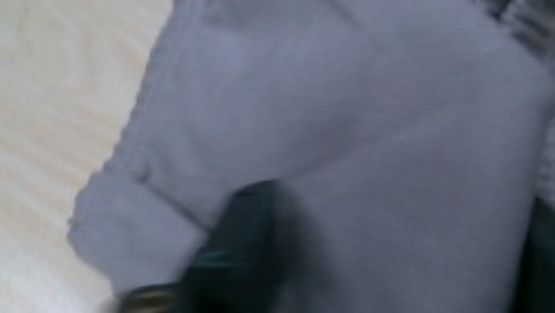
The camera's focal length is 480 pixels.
<question>From the camera, how far is point column 1, row 206? Use centimetres. A rough figure will do. Write numbers in words.</question>
<answer>eighteen centimetres</answer>
<question>From the camera's point of view, is point column 351, row 239 more than 5.4 centimetres away? Return a boolean.</question>
<answer>true</answer>
<question>Guess how far point column 60, row 225 is from the lens. Use centimetres. A rough figure will do. Write numbers in words.</question>
<answer>seventeen centimetres</answer>
<question>please estimate depth for point column 234, row 102
Use centimetres. A rough figure will do. Write numbers in words.</question>
<answer>sixteen centimetres</answer>
<question>depth from camera for point column 344, row 1
Use centimetres. A rough figure will do. Write numbers in words.</question>
<answer>sixteen centimetres</answer>
<question>the depth at point column 115, row 36? Use centimetres. A rough figure will do. Write numbers in words.</question>
<answer>twenty-two centimetres</answer>
